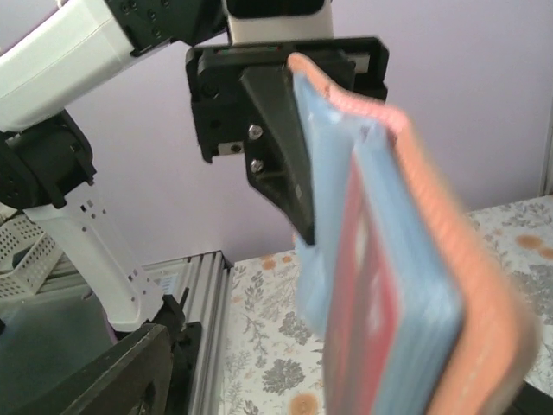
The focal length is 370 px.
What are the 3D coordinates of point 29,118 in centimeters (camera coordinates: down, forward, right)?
(-8.0, 33.4, -22.0)

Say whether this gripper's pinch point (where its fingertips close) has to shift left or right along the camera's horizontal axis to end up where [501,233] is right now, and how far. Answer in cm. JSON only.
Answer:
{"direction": "right", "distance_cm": 41.6}

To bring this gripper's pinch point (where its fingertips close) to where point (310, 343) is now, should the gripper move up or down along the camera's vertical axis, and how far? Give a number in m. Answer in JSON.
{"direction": "down", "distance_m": 0.178}

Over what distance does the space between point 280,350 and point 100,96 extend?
539mm

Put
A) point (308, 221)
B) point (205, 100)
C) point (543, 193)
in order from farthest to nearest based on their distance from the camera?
1. point (543, 193)
2. point (205, 100)
3. point (308, 221)

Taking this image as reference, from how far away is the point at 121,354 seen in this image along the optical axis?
0.076 metres

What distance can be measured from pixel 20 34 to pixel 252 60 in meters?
0.655

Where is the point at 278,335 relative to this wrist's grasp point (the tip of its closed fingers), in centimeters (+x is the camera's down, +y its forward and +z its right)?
(17.5, 51.2, 0.0)

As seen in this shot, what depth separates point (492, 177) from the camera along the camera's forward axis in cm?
75.9

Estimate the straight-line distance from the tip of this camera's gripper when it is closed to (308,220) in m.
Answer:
0.054

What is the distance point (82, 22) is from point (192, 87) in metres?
0.155

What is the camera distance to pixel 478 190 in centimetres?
77.3

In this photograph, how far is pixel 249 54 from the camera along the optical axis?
169 mm

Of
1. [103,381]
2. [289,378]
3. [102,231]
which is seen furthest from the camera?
[289,378]

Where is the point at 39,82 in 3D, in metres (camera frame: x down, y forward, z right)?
(-0.103, 0.308, -0.195)

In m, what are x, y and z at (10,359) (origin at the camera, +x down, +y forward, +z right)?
(0.287, 0.704, -0.502)

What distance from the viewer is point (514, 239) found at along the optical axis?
654 millimetres

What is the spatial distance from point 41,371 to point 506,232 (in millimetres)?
881

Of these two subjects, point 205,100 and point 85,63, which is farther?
point 85,63

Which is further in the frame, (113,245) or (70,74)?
(113,245)

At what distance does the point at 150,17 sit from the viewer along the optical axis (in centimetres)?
24.6

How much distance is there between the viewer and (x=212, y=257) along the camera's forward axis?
0.836 metres

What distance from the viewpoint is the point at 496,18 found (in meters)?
0.611

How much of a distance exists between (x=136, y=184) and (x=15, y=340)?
0.395 metres

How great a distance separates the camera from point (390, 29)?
61.8 cm

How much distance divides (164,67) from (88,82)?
373 millimetres

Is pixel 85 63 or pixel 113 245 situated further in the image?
pixel 113 245
